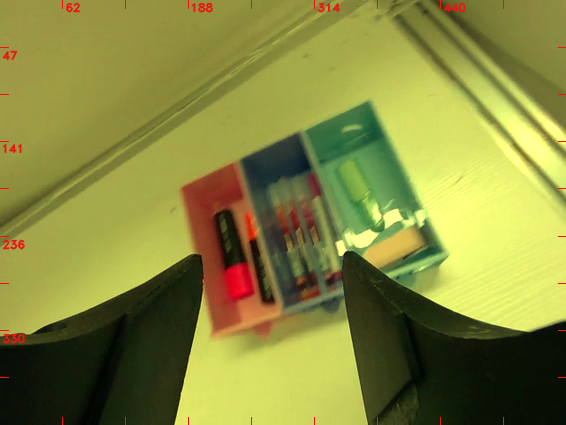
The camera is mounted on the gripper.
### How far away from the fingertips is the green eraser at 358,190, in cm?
24.9

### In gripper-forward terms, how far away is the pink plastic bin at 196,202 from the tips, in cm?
18.8

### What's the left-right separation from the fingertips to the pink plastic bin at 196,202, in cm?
left by 9.4

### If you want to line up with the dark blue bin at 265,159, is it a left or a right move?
left

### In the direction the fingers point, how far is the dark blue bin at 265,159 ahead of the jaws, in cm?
20.6

